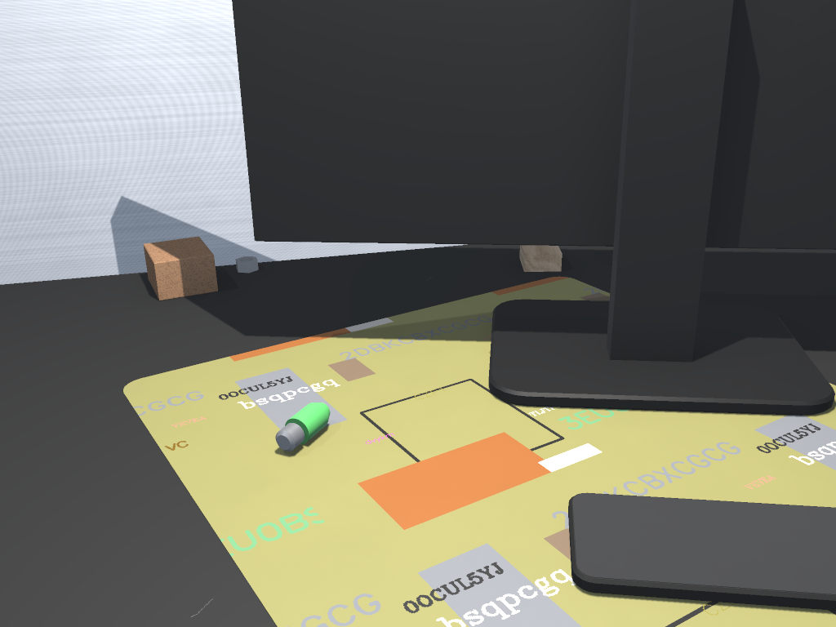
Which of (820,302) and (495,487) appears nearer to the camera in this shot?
(495,487)

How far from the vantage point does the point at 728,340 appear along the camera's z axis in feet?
1.987

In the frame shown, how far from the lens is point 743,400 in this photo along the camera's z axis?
1.716 ft

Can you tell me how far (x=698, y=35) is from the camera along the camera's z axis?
0.496 m

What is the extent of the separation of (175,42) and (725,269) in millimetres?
559

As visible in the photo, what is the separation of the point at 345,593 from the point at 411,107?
1.043 ft

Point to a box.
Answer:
(180, 268)

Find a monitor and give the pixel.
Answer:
(564, 169)

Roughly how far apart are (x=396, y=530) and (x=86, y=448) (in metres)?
0.206

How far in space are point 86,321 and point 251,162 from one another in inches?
8.69

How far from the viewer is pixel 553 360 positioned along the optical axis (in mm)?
580

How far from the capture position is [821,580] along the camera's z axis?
14.57 inches

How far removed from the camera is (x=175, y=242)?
0.773m

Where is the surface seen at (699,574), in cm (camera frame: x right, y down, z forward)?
(12.5, 11.6, 37.5)

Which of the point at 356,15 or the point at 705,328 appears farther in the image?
the point at 705,328

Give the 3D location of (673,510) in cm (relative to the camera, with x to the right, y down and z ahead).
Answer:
(12.8, 9.8, 42.0)

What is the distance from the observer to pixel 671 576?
374 mm

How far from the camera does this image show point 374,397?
0.556m

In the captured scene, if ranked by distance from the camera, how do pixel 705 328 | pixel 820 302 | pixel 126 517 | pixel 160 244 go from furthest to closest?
1. pixel 160 244
2. pixel 820 302
3. pixel 705 328
4. pixel 126 517
